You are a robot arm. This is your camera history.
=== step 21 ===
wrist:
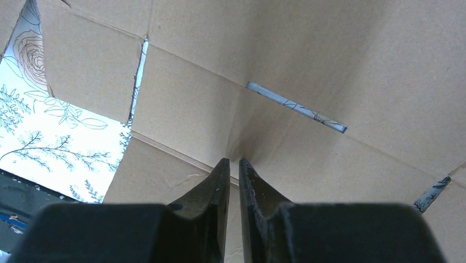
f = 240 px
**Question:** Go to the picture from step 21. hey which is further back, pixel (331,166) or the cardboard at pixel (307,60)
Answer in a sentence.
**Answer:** Given pixel (331,166) and the cardboard at pixel (307,60), the farther one from the lens is pixel (331,166).

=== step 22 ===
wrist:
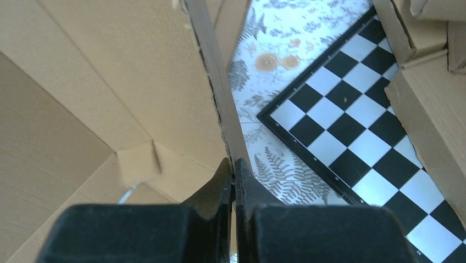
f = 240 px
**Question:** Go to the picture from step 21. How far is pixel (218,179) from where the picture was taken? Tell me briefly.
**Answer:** The photo places pixel (218,179) at a depth of 105 mm.

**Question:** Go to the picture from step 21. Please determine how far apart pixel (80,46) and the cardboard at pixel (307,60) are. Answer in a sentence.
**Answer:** Pixel (80,46) and the cardboard at pixel (307,60) sit about 133 mm from each other.

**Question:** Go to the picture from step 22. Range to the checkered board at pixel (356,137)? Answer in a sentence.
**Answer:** Along the camera's viewing axis, the checkered board at pixel (356,137) is 302 mm out.

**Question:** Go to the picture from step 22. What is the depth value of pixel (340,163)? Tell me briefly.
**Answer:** Pixel (340,163) is at a depth of 299 mm.

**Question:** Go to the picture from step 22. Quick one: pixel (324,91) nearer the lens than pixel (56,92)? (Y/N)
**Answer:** N

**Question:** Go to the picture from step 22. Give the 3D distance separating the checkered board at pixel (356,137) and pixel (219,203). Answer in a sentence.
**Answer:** The estimated distance from pixel (219,203) to the checkered board at pixel (356,137) is 277 mm.

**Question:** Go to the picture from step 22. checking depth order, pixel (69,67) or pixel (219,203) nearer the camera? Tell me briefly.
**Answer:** Depth-wise, of pixel (69,67) and pixel (219,203), the nearer is pixel (219,203).

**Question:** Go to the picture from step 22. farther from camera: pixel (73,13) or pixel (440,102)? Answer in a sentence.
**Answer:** From the camera's viewpoint, the farther of pixel (73,13) and pixel (440,102) is pixel (440,102).

